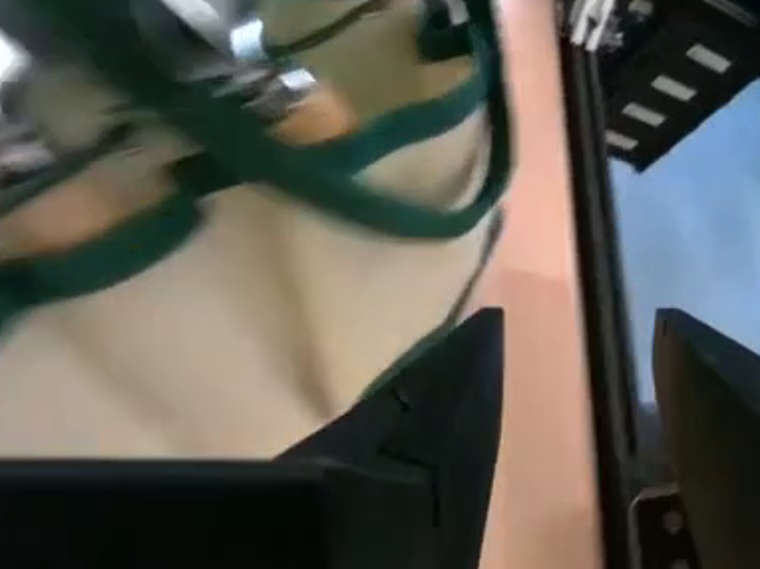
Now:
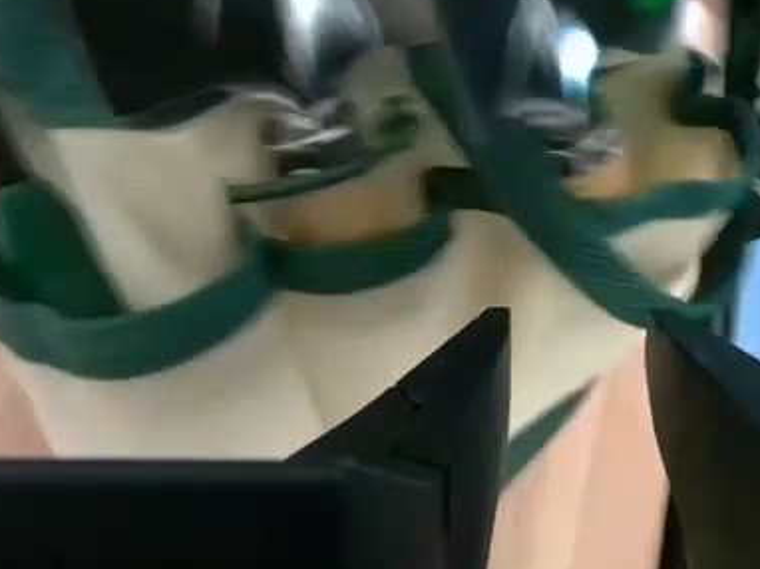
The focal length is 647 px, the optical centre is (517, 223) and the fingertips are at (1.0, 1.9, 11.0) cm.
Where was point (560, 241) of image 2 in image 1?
[310, 187]
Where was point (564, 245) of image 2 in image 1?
[317, 190]
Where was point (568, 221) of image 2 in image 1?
[308, 169]
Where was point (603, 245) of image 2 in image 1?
[361, 181]
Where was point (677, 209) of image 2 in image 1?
[421, 129]
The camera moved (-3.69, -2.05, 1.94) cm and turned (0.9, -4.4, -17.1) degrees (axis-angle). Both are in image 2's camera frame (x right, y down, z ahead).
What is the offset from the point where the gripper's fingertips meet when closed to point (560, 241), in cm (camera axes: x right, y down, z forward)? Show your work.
Match in image 1: (310, 187)
Lens distortion: small
Without the rotation = (310, 187) rotated by (-0.9, 4.4, 17.1) degrees = (381, 147)
Disparity in x = 381 - 560 = -179 px
Pixels from centre = 381 - 517 = -136 px
Depth = (focal length * move right - pixels from centre * move ahead) / disparity = (647 * (-3.69) - (-136) * 1.94) / (-179) = (-2387.43 - (-263.84)) / (-179) = -2123.59 / (-179) = 11.9 cm
Right of the camera = (x - centre x) * depth / focal length = (560 - 517) * 11.9 / 647 = 0.8 cm
Down from the camera = (y - centre y) * depth / focal length = (241 - 223) * 11.9 / 647 = 0.3 cm
Offset = (right, down, depth) - fingertips = (0.8, 0.3, 11.9) - (1.0, 1.9, 11.0) = (-0.2, -1.6, 0.9) cm
Between the fingers? maybe
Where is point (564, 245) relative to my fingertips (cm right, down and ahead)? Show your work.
Match in image 1: (317, 190)
Lens distortion: small
Without the rotation = (317, 190) rotated by (-0.9, 4.4, 17.1) degrees = (386, 152)
Disparity in x = 386 - 564 = -178 px
Pixels from centre = 386 - 517 = -131 px
Depth = (focal length * move right - pixels from centre * move ahead) / disparity = (647 * (-3.69) - (-131) * 1.94) / (-178) = (-2387.43 - (-254.14)) / (-178) = -2133.29 / (-178) = 12.0 cm
Right of the camera = (x - centre x) * depth / focal length = (564 - 517) * 12.0 / 647 = 0.9 cm
Down from the camera = (y - centre y) * depth / focal length = (245 - 223) * 12.0 / 647 = 0.4 cm
Offset = (right, down, depth) - fingertips = (0.9, 0.4, 12.0) - (1.0, 1.9, 11.0) = (-0.1, -1.5, 1.0) cm
Between the fingers? maybe
